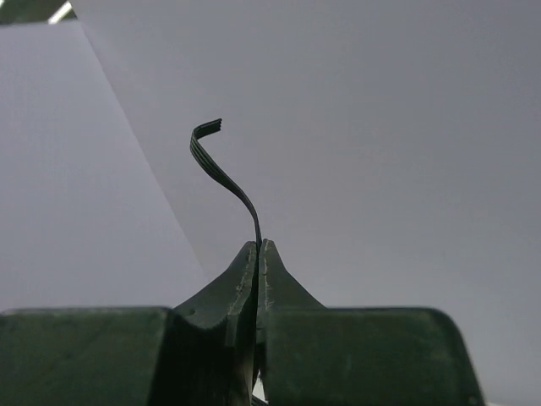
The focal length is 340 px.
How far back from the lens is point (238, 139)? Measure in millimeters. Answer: About 651 millimeters from the camera.
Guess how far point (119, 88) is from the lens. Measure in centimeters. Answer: 79.2 centimeters or so.
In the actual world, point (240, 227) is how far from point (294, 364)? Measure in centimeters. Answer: My estimate is 76.4 centimeters.
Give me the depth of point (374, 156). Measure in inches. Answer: I'd estimate 20.1 inches.
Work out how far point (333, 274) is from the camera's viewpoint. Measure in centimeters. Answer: Close to 69.0 centimeters.
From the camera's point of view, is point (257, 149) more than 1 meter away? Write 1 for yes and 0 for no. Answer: 0
